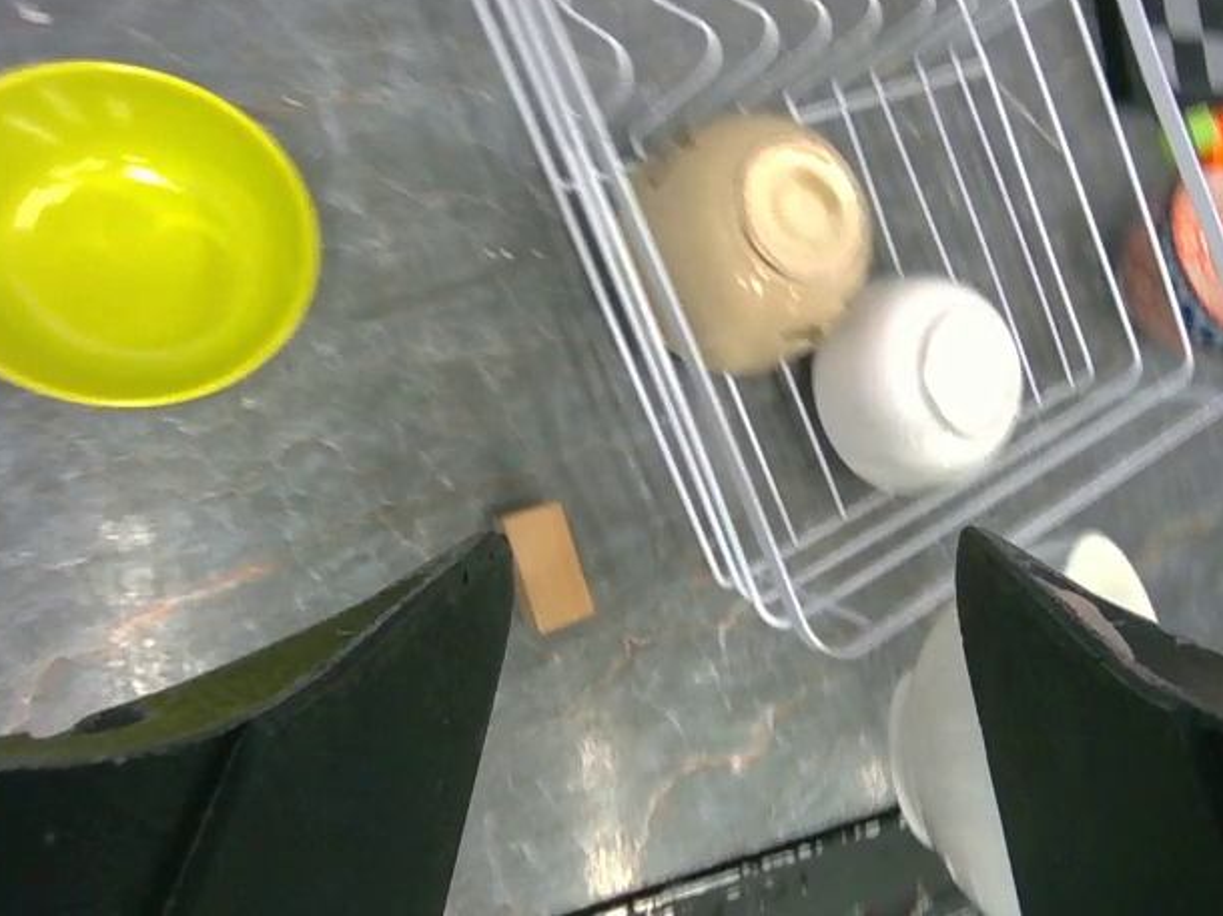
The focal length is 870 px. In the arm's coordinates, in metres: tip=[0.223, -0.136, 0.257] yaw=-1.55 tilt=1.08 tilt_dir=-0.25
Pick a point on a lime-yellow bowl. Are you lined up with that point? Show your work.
Lime-yellow bowl: at (105, 229)
Where the gripper would land if lowered vertically: (476, 549)
Offset right in the picture ≈ -0.138 m
Offset up in the picture ≈ 0.115 m
Picture right, in the arm's axes = (cos(yaw), sin(yaw)) = (cos(-1.55), sin(-1.55)) = (0.021, -1.000)
Picture up, in the arm's axes = (-sin(yaw), cos(yaw)) = (1.000, 0.021)
Move = offset right × picture right + offset up × picture up = -0.138 × (0.021, -1.000) + 0.115 × (1.000, 0.021) = (0.112, 0.140) m
New position = tip + move = (0.223, -0.136) + (0.112, 0.140) = (0.335, 0.004) m
Length of the move = √(0.112² + 0.140²) = 0.179 m
Lined up (within 0.02 m)? 0.179 ≥ 0.02, so no
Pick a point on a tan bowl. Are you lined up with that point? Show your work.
Tan bowl: at (748, 193)
Where the gripper would land if lowered vertically: (476, 549)
Offset right in the picture ≈ 0.082 m
Offset up in the picture ≈ 0.137 m
Picture right, in the arm's axes = (cos(yaw), sin(yaw)) = (cos(-1.55), sin(-1.55)) = (0.021, -1.000)
Picture up, in the arm's axes = (-sin(yaw), cos(yaw)) = (1.000, 0.021)
Move = offset right × picture right + offset up × picture up = 0.082 × (0.021, -1.000) + 0.137 × (1.000, 0.021) = (0.139, -0.079) m
New position = tip + move = (0.223, -0.136) + (0.139, -0.079) = (0.362, -0.215) m
Length of the move = √(0.139² + (-0.079)²) = 0.160 m
Lined up (within 0.02 m)? 0.160 ≥ 0.02, so no
